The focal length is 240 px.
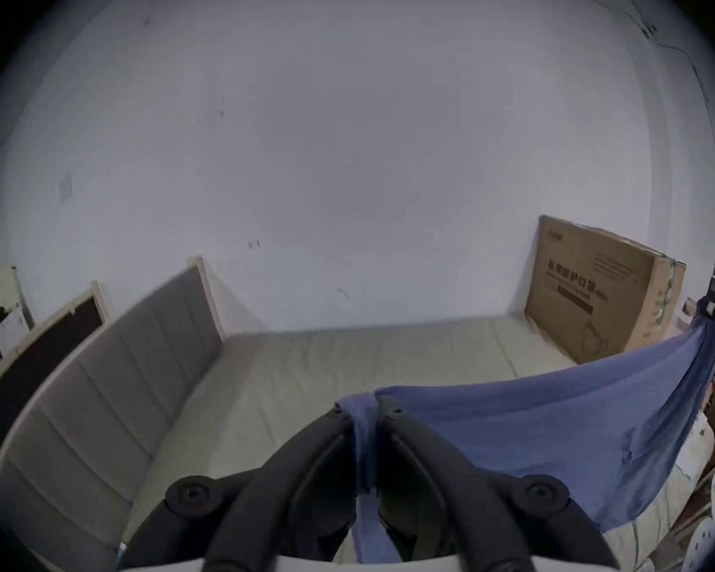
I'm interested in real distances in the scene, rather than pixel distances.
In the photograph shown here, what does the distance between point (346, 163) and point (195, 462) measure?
3.428ft

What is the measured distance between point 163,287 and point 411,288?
948 millimetres

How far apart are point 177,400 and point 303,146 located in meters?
0.970

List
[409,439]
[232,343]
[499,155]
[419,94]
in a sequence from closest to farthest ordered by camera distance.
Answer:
[409,439] < [419,94] < [499,155] < [232,343]

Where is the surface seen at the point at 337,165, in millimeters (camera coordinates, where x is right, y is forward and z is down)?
(-74, 793, -432)

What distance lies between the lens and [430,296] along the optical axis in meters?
1.002

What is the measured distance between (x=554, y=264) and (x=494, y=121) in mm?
664

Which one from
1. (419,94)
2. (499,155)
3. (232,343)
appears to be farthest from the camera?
(232,343)

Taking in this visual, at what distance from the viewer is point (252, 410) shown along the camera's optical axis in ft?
2.003

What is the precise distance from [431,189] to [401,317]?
547mm

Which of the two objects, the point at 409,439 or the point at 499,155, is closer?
the point at 409,439

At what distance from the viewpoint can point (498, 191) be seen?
0.836m

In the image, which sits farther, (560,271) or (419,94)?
(560,271)

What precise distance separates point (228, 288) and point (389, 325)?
72.2 cm

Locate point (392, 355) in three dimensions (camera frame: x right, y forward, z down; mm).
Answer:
(126, 831, 251)

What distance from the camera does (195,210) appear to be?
0.813m

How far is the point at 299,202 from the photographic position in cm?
83.7

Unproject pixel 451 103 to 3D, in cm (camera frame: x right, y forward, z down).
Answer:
(34.5, 69.8, -70.0)

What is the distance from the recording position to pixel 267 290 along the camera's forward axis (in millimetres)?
960

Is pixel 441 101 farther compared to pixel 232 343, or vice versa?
pixel 232 343

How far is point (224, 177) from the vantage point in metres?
0.777

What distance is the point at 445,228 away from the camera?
0.893m

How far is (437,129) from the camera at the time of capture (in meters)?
0.744
